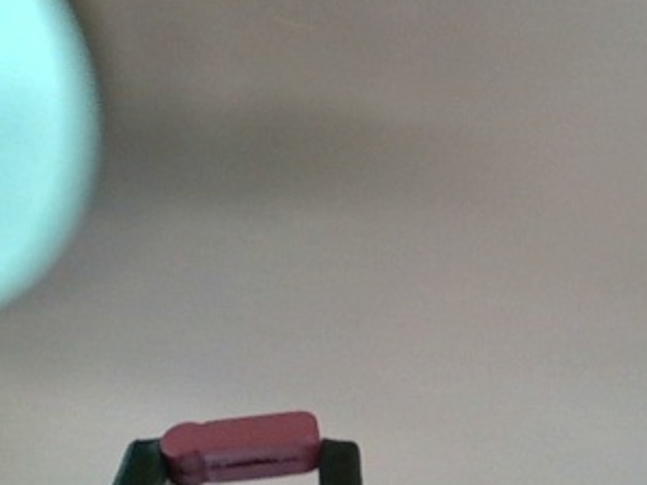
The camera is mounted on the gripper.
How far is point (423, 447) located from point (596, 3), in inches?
~8.6 in

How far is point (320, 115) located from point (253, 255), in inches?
~2.6 in

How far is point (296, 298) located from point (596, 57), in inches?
~5.8 in

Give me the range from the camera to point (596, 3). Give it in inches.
~11.0 in

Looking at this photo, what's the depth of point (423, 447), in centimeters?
~39.9 cm

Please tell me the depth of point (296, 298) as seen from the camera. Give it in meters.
~0.344 m

